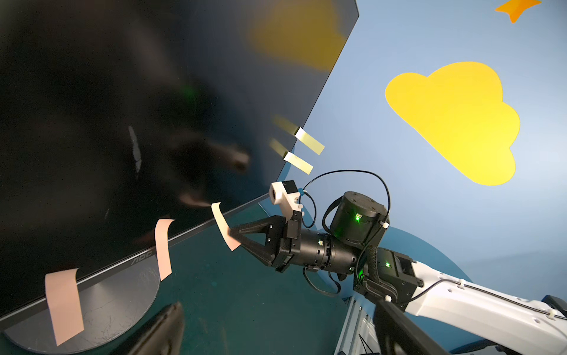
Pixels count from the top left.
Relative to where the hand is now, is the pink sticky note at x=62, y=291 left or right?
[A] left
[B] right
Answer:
[A] left
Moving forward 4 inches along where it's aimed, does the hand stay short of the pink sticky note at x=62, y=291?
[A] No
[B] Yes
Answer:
[A] No
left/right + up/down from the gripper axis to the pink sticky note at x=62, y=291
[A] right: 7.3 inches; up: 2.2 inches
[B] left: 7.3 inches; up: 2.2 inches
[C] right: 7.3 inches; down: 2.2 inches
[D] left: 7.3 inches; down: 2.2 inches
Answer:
[D] left: 7.3 inches; down: 2.2 inches
